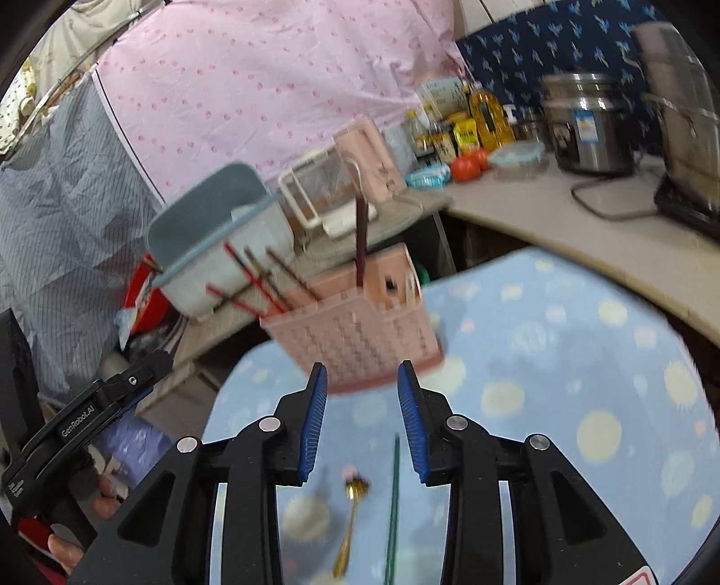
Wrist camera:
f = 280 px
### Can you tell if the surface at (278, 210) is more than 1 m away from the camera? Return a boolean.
False

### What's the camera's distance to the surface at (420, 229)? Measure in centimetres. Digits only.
73.5

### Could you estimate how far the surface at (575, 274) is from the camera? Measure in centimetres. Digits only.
33.3

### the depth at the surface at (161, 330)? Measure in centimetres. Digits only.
68.6

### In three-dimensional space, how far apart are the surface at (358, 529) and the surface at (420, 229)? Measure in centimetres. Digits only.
69.5

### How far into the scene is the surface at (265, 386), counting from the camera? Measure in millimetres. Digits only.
451

